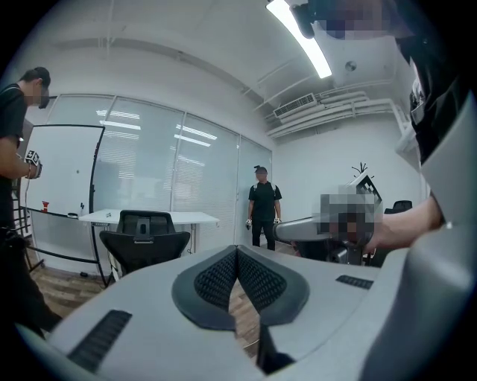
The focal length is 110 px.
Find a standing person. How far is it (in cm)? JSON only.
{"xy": [261, 205], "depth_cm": 180.5}
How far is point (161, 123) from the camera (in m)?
1.206
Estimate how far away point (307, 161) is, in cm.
219.3
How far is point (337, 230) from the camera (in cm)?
11.0
